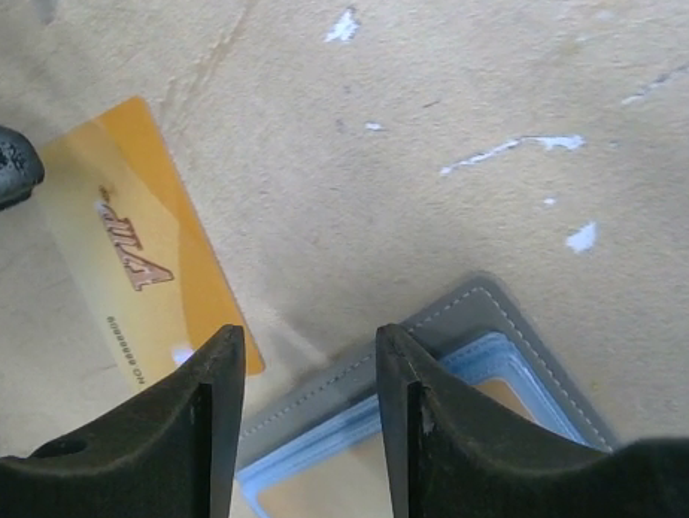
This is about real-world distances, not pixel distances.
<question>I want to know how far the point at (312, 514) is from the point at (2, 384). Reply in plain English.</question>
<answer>The distance is about 129 mm.</answer>
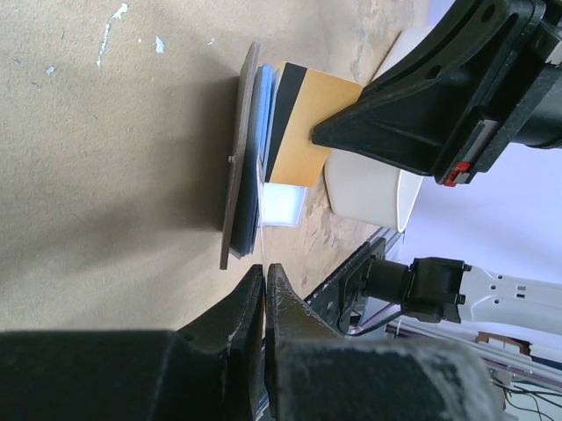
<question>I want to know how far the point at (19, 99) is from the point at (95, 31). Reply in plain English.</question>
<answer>The distance is about 41 mm.</answer>
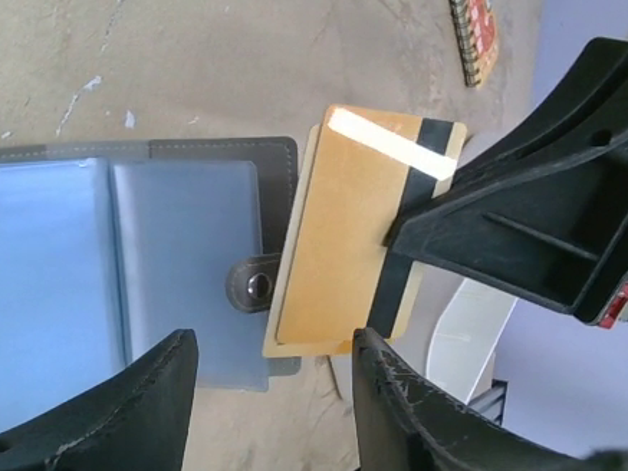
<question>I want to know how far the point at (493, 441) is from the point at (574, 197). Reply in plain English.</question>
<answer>The distance is about 157 mm.</answer>
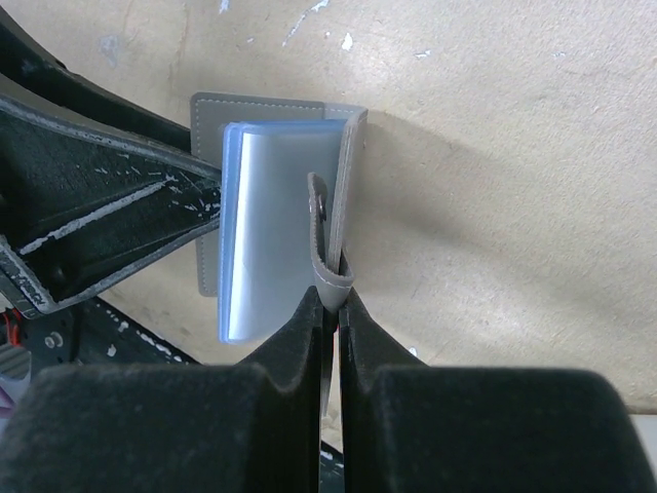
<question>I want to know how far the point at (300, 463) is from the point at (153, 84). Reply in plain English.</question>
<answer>The distance is about 241 mm.</answer>
